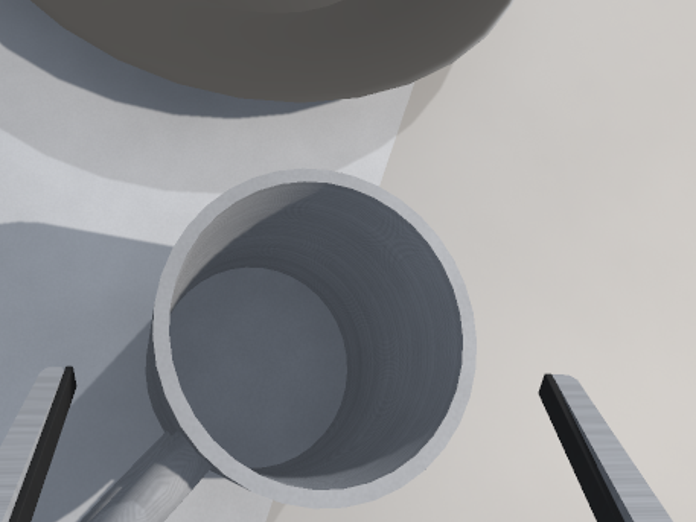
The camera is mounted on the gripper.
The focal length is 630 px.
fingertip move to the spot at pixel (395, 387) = 23 millimeters right, 21 millimeters down, 16 millimeters forward
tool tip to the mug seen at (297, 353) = 67 millimeters
